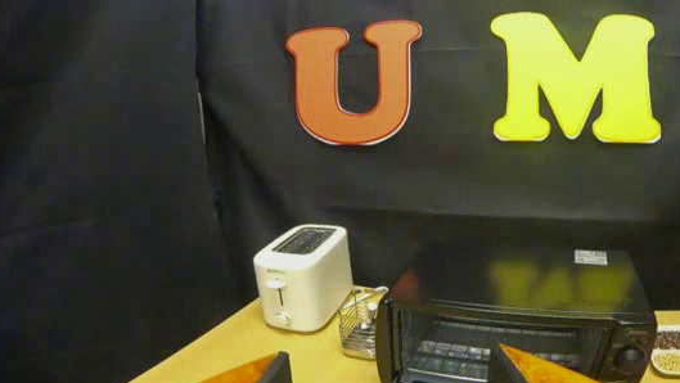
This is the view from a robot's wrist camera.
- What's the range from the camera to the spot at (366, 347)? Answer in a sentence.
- From the viewpoint of this photo, the spot at (366, 347) is 58.1 cm away.
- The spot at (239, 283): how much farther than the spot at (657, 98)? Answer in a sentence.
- The depth gap between the spot at (657, 98) and the farther spot at (239, 283) is 50.6 cm.
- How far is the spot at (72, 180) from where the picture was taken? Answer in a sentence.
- Seen from the camera, the spot at (72, 180) lies at a depth of 69.0 cm.
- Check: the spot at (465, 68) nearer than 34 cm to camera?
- No
